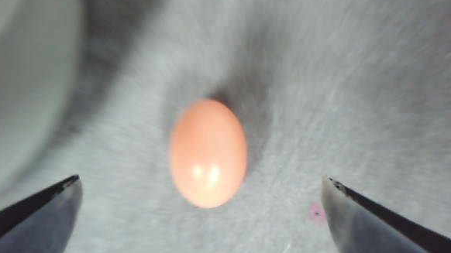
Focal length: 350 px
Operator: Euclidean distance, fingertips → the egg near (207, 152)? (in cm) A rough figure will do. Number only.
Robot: 5
